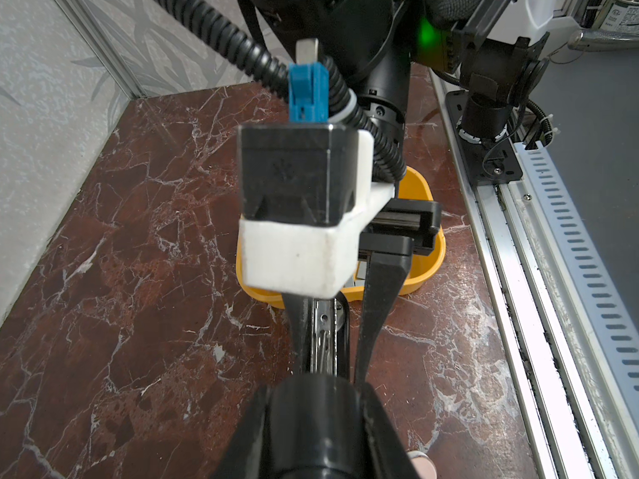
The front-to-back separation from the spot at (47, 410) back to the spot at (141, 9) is 252 millimetres.
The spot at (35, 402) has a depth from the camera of 367 millimetres.
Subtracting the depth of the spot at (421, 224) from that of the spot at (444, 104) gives 361 millimetres.
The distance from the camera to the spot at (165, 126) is 624 millimetres.
